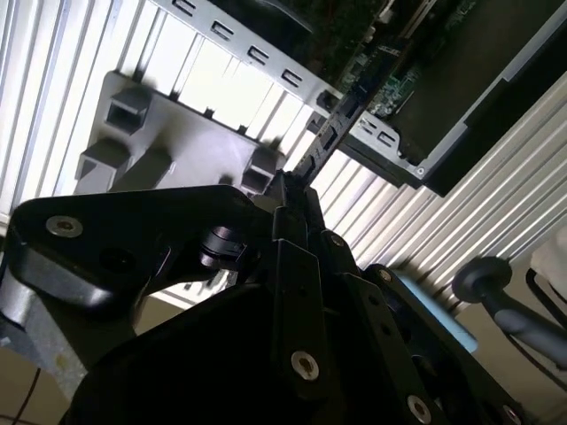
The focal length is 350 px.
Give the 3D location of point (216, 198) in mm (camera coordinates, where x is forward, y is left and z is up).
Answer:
(105, 20, 4)

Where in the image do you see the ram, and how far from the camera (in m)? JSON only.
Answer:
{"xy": [332, 133], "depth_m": 0.154}

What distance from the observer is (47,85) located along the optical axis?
360 millimetres

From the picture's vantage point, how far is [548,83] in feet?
0.658

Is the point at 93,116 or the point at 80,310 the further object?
the point at 93,116

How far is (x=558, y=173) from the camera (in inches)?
16.24

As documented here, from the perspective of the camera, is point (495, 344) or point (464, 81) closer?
point (464, 81)

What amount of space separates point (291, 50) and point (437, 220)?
1.053ft

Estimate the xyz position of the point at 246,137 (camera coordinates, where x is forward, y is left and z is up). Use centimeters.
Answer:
(38.8, 4.0, 8.2)

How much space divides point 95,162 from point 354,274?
33.6 cm

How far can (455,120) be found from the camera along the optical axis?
0.730 feet

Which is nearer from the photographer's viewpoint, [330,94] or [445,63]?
[330,94]

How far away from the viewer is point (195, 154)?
393 mm

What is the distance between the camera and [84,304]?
2.55 inches

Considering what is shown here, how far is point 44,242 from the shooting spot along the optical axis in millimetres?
65

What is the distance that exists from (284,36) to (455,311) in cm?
48.2

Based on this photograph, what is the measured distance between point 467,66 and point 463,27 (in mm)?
77

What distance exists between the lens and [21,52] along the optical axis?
1.130ft

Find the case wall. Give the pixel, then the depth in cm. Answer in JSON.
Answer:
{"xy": [390, 142], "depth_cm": 21.5}
